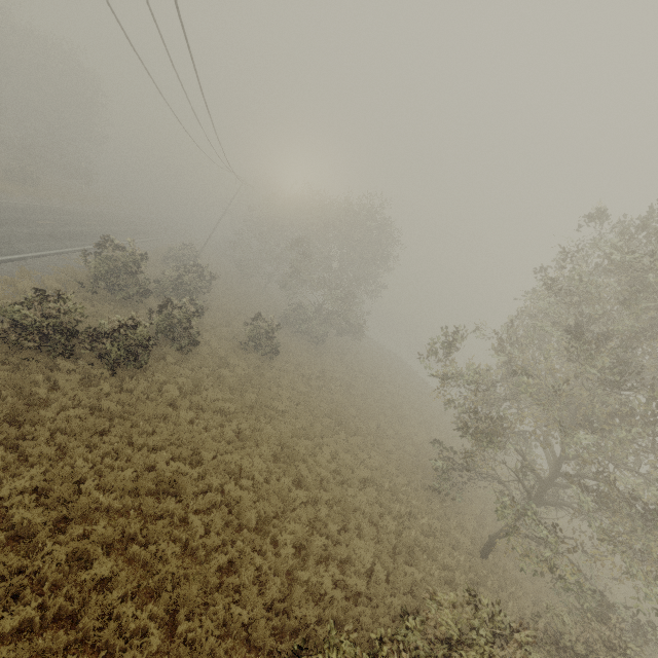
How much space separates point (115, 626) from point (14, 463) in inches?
194

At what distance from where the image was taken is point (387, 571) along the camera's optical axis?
10578 mm

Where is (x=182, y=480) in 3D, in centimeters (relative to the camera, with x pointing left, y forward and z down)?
(428, 961, 443)

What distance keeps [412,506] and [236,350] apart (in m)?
13.3

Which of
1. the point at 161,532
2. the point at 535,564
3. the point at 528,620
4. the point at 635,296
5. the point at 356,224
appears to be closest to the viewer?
the point at 161,532

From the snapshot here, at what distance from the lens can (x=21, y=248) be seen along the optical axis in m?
19.1

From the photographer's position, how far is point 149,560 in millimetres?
7445

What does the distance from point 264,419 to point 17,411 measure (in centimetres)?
845

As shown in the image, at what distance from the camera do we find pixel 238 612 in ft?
23.3

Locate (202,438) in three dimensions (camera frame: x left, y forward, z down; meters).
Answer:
(4.65, 12.05, 4.01)

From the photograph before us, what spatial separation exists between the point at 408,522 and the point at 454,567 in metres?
2.06

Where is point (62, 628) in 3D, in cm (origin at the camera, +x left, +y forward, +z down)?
(481, 593, 540)

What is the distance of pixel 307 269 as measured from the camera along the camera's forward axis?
3189 centimetres

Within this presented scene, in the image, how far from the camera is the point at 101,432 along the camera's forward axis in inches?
406

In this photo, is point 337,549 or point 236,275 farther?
point 236,275

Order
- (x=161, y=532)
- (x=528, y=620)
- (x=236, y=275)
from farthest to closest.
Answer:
(x=236, y=275) → (x=528, y=620) → (x=161, y=532)

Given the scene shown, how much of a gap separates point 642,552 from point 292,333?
84.4 ft

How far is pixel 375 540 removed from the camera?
11.5 m

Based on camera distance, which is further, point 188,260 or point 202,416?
point 188,260

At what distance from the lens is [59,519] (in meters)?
7.44

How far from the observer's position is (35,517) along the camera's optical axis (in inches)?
267

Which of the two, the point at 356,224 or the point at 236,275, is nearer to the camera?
the point at 356,224
